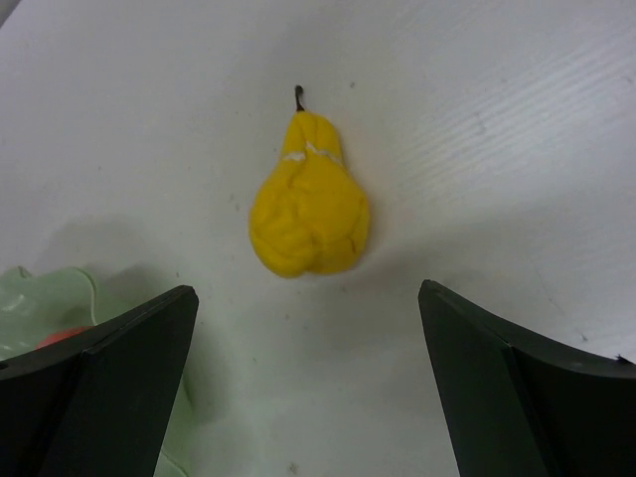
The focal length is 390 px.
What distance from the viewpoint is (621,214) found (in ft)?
0.570

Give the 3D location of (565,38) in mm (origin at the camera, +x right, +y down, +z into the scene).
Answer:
(111, -92, 174)

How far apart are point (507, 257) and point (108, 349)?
0.585 ft

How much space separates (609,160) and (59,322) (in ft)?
1.247

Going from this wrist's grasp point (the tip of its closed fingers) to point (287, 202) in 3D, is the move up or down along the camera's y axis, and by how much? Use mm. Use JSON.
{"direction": "up", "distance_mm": 37}

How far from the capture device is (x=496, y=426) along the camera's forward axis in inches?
3.30

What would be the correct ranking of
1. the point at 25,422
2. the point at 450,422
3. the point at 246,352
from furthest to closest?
the point at 246,352, the point at 450,422, the point at 25,422

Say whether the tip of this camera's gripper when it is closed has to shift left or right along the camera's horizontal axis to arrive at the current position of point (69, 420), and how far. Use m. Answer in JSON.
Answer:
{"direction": "left", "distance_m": 0.044}

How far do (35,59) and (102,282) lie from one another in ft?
0.651

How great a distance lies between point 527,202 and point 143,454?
187 mm

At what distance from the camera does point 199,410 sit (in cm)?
29.7

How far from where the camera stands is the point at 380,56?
0.209 metres

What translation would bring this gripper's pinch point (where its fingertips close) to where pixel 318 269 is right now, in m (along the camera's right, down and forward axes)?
(0.004, -0.005, 0.046)

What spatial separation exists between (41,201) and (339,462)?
0.333 metres

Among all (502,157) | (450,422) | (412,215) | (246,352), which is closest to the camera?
(450,422)

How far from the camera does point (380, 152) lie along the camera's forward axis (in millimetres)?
215

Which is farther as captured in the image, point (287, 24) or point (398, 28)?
point (287, 24)

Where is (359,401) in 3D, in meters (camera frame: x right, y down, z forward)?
(0.024, 0.098, 0.240)

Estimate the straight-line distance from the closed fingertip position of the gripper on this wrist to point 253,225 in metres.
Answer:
0.051

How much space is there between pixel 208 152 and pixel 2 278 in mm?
171

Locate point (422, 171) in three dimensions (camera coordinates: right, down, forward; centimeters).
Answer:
(5.5, -3.7, 20.7)

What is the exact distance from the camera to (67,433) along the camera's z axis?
74 millimetres

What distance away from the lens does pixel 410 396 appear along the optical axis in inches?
8.87

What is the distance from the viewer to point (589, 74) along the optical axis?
0.565ft

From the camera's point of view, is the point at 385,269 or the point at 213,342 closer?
the point at 385,269

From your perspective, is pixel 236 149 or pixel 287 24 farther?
pixel 236 149

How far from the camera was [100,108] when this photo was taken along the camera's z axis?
0.302 metres
